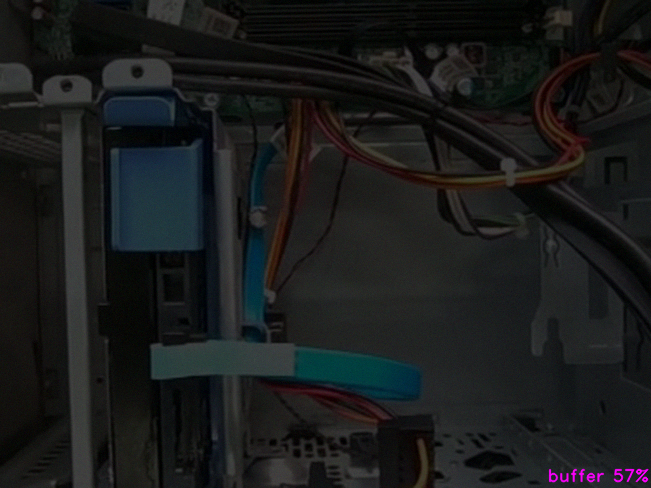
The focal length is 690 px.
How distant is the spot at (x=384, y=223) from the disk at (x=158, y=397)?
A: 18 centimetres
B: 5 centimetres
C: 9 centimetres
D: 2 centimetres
A
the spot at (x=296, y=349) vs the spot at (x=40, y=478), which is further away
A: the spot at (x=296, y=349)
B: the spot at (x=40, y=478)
B
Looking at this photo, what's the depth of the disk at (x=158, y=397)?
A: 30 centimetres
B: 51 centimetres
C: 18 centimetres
C
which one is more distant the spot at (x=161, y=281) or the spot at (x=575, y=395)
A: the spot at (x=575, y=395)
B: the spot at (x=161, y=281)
A
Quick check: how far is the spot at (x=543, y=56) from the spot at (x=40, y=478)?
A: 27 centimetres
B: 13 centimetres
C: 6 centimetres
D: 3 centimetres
A
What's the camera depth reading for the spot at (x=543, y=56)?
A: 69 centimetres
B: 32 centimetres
B
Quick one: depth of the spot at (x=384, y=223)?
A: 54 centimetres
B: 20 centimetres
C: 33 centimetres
C
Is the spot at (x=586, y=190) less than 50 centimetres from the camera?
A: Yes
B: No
A
